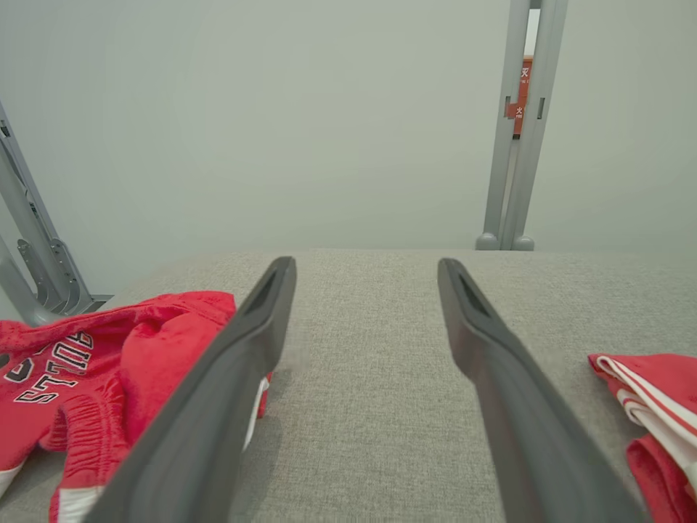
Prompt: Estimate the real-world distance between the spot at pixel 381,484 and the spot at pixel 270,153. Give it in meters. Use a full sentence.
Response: From the spot at pixel 381,484 to the spot at pixel 270,153 it is 0.623 m.

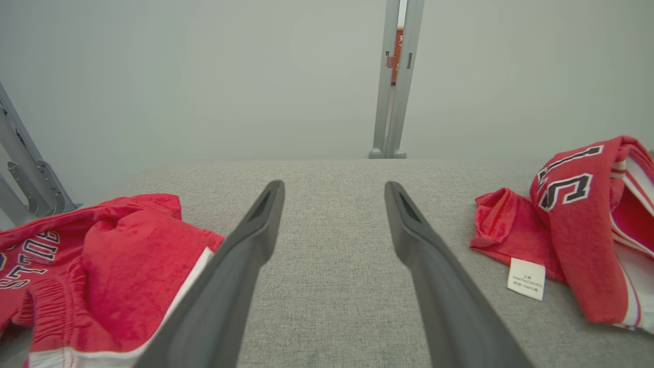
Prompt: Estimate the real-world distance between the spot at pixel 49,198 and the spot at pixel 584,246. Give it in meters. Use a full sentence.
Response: From the spot at pixel 49,198 to the spot at pixel 584,246 it is 1.211 m.

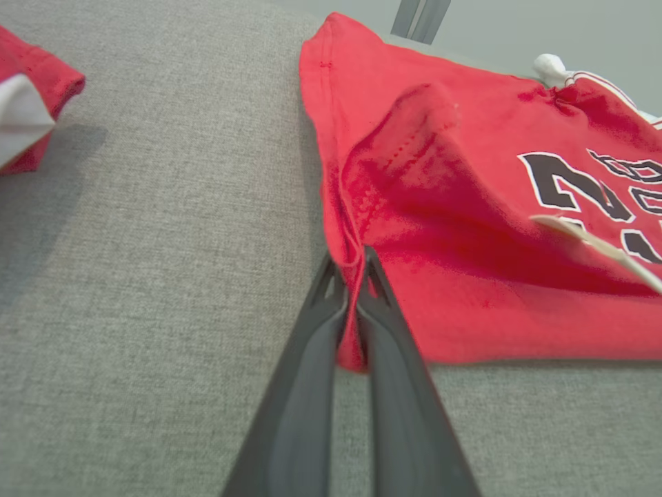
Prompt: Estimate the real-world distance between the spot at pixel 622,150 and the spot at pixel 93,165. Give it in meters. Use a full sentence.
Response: From the spot at pixel 622,150 to the spot at pixel 93,165 it is 0.355 m.

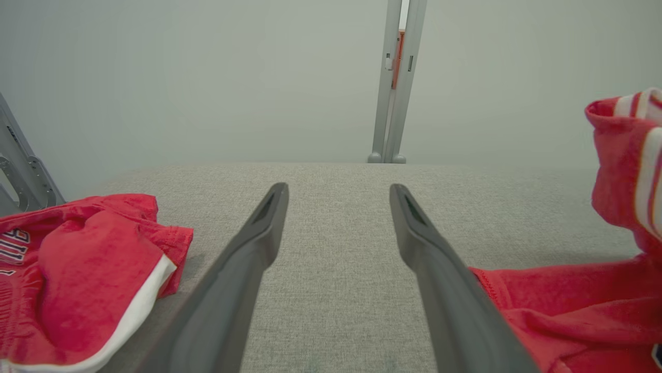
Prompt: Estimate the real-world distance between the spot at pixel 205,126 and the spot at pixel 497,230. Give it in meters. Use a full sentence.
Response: From the spot at pixel 205,126 to the spot at pixel 497,230 it is 0.688 m.

